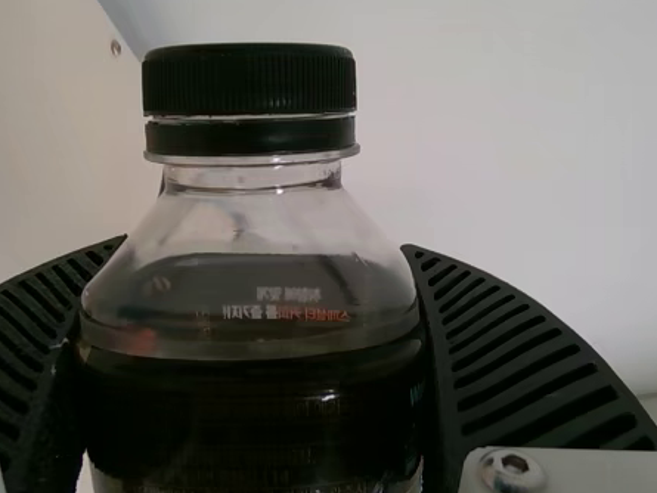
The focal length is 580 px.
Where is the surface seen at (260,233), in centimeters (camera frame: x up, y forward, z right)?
(0.2, 9.4, -1.1)

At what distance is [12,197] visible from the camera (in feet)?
1.347

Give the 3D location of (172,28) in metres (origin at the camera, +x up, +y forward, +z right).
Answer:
(0.220, 0.568, -0.158)

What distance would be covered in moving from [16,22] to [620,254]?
83.6cm

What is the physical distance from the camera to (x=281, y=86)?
0.091 m

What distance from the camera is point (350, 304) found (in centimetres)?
9.1

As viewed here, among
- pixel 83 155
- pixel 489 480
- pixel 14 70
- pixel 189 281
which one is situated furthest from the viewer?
pixel 83 155

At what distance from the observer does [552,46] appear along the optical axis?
0.540 meters

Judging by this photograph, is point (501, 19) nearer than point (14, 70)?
No

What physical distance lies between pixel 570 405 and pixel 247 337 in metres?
0.047

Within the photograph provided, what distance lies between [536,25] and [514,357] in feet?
1.644

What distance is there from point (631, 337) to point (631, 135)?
2.023 ft

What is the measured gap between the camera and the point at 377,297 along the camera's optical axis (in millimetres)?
95

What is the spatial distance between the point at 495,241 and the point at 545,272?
14.0cm

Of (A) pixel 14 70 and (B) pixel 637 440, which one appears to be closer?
(B) pixel 637 440

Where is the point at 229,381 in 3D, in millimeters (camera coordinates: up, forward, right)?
(-19, 82, -14)

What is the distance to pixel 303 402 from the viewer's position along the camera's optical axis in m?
0.083

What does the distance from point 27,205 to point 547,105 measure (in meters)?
0.510

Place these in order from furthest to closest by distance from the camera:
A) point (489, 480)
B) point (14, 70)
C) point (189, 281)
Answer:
point (14, 70), point (189, 281), point (489, 480)

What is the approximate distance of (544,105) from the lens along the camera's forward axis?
615 mm

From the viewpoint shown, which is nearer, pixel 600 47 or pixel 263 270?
pixel 263 270

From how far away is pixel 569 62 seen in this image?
0.558 m

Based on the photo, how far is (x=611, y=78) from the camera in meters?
0.571
